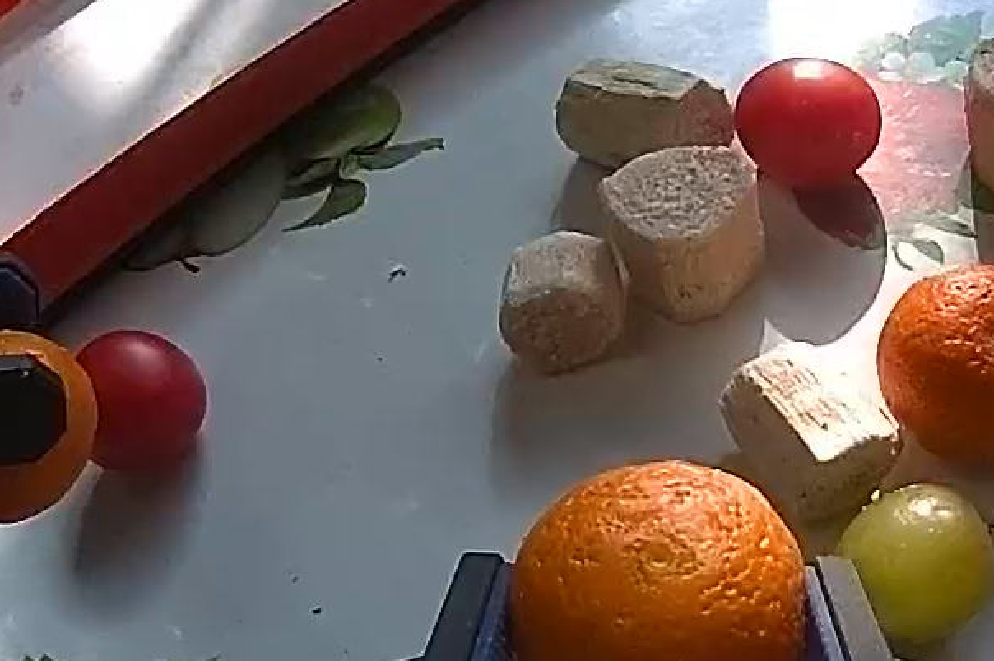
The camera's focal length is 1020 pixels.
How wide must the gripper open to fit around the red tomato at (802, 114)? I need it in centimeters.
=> 3.3 centimeters
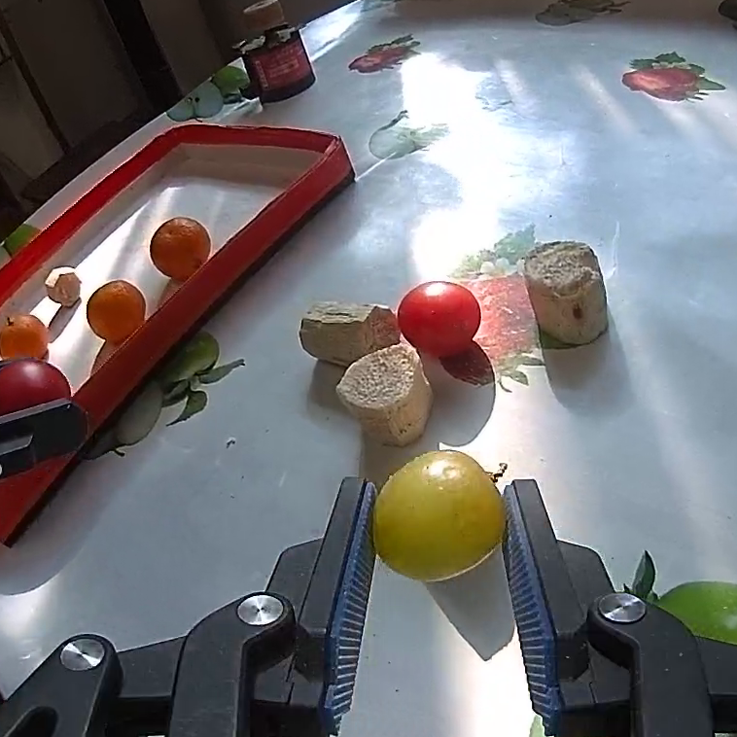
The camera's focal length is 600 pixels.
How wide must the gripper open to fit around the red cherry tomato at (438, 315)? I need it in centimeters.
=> 3.4 centimeters
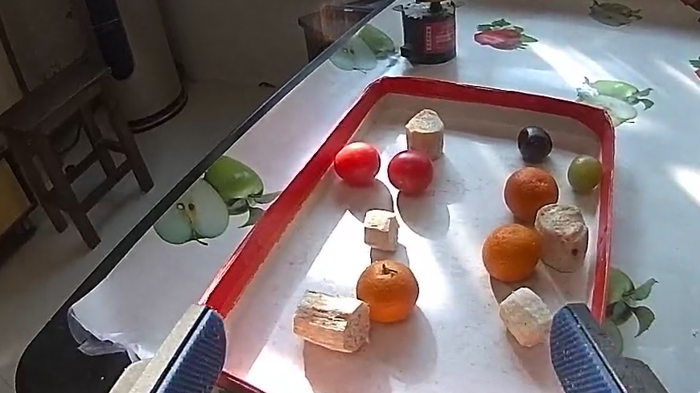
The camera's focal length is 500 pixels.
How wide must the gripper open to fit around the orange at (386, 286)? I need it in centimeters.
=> 2.9 centimeters
